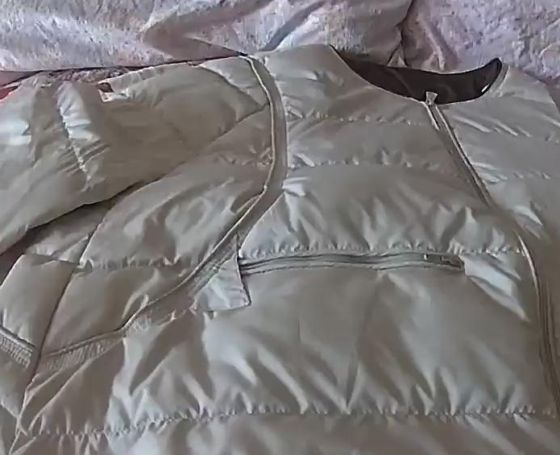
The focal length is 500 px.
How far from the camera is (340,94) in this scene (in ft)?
1.444

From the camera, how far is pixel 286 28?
0.534 meters

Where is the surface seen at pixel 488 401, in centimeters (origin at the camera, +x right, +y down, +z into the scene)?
(8.3, 6.8, 17.5)

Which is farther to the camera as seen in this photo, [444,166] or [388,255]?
[444,166]

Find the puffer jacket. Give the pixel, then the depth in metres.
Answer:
[375,366], 0.197 metres

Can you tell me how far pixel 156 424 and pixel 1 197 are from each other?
0.717ft

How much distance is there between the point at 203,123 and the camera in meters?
0.393

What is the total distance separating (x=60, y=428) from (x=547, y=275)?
25.3cm

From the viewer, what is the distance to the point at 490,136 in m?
0.404

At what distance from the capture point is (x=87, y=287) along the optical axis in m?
0.254

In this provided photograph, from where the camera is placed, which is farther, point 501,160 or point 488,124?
point 488,124

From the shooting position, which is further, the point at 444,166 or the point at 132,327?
the point at 444,166

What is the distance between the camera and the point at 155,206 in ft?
0.987

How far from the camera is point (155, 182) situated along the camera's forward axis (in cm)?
32.6

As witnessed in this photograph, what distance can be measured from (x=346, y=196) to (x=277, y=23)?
0.332m

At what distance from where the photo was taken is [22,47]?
0.553 meters

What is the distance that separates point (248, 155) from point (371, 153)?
0.279ft

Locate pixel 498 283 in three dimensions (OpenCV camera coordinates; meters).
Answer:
(0.103, 0.024, 0.217)
